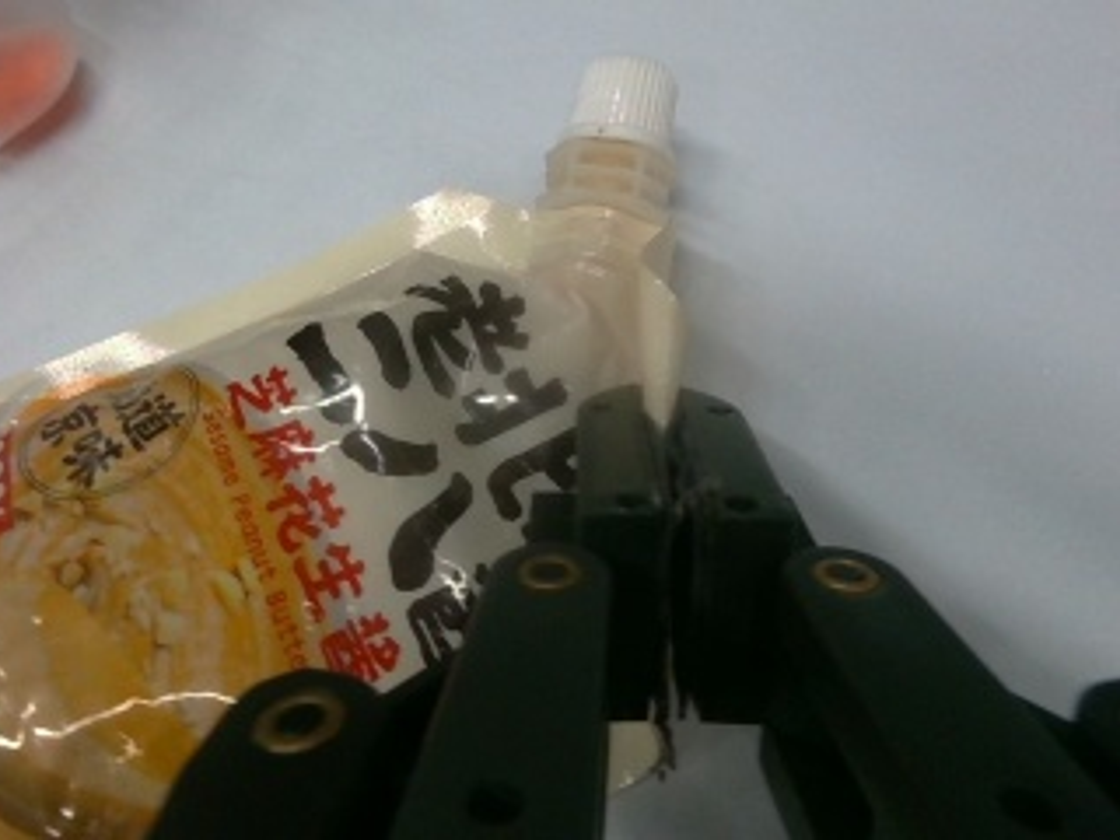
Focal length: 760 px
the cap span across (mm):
15
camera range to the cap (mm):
122
